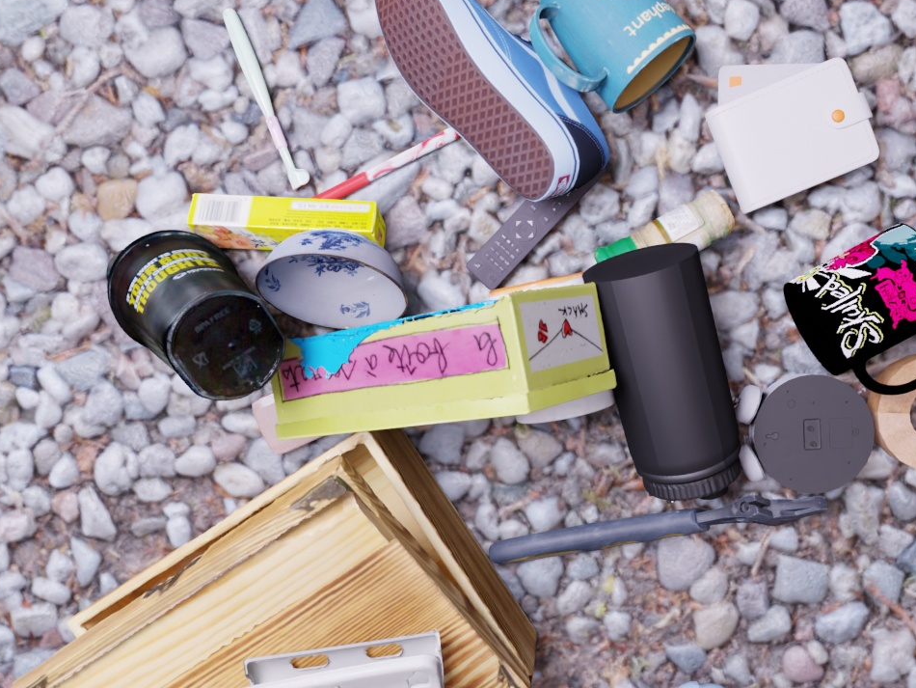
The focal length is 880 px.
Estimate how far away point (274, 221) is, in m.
0.69
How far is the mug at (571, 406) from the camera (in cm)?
69.1
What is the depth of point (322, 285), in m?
0.67
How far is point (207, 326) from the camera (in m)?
0.58
